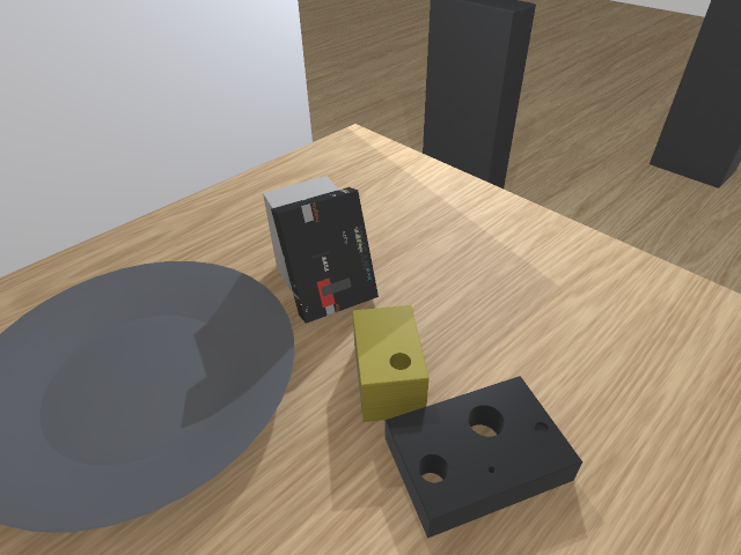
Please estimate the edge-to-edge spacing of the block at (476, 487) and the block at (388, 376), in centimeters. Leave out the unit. 0.8
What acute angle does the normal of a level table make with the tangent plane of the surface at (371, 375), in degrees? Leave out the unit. 90
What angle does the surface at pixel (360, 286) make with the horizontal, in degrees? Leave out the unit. 70
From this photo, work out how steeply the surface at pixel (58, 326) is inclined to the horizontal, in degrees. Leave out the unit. 25
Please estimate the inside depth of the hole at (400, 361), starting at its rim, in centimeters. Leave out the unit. 1.6
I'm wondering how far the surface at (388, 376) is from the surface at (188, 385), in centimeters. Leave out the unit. 17.1
